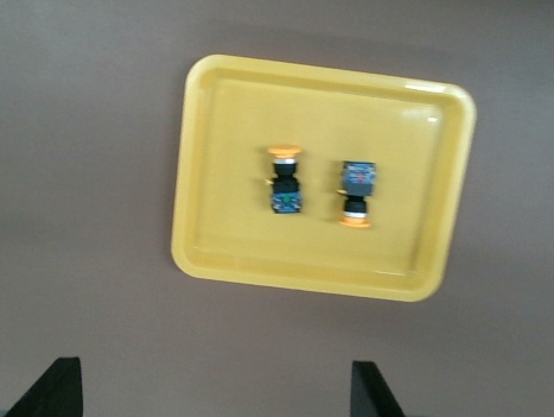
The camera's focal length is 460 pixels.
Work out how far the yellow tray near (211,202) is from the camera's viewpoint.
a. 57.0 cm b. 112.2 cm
a
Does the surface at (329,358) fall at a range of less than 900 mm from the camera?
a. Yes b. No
a
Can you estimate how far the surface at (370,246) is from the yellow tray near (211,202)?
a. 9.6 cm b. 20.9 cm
b
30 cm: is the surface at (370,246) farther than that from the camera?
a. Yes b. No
a
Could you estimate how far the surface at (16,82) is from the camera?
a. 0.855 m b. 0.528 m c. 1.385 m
b
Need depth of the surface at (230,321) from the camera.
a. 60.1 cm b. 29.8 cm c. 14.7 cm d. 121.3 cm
a
